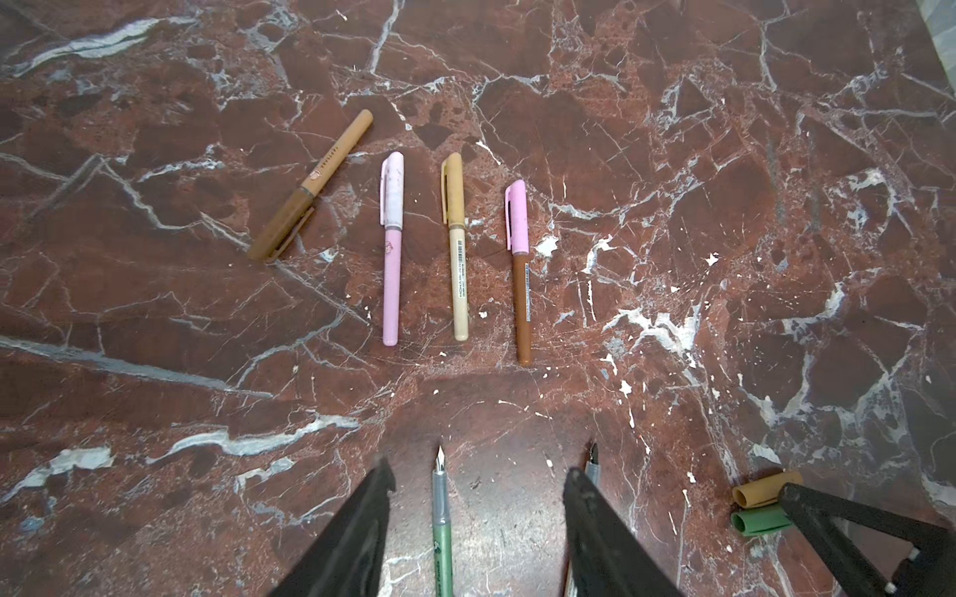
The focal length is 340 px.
the brown pen at pixel (x=280, y=231) gripper-relative location	14 cm left, then 2 cm up, then 17 cm forward
lateral and vertical fingertip move to the pink cap at pixel (x=516, y=195)	4 cm right, then 3 cm up
gripper tip distance to the pink pen at pixel (x=393, y=166)	23 cm
Wrist-cam up/down from the gripper's centerline toward the gold pen at pixel (x=453, y=185)	up
lateral correction for the green pen at pixel (x=439, y=479)	2 cm left
the gold pen at pixel (x=453, y=185) forward offset from the gripper tips along the tool axis	21 cm
the pink cap at pixel (x=516, y=195) camera depth	27 cm
